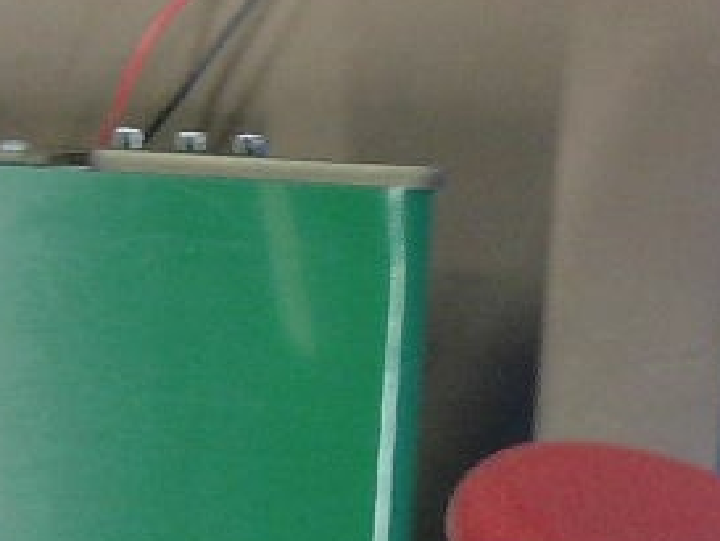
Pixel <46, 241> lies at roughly 29.3 cm from the camera.
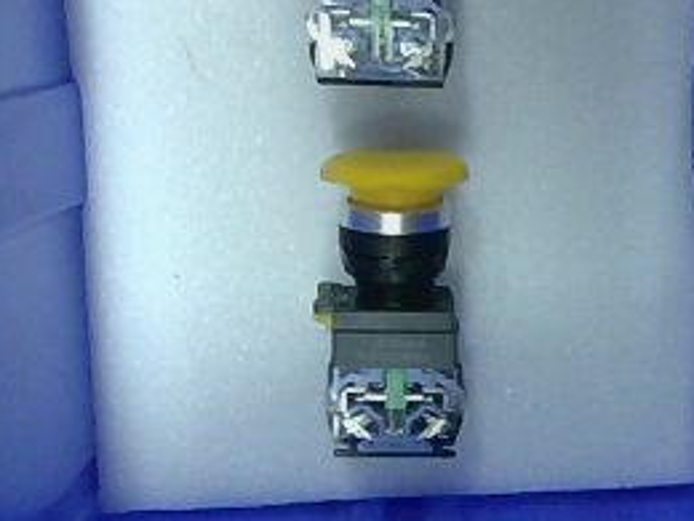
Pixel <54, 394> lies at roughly 32.8 cm from the camera.
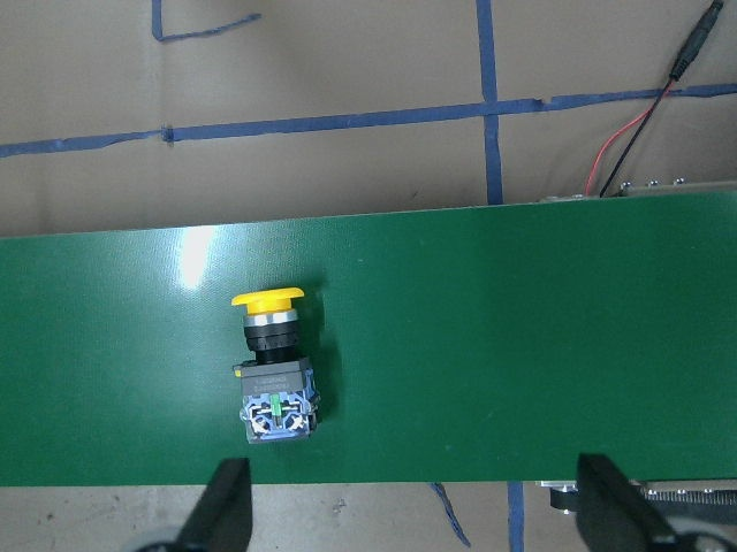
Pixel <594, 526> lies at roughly 13.4 cm from the camera.
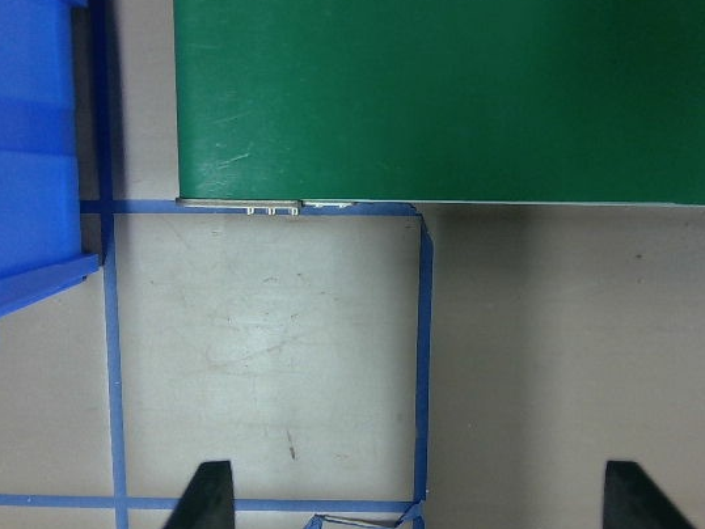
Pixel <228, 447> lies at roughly 48.8 cm from the camera.
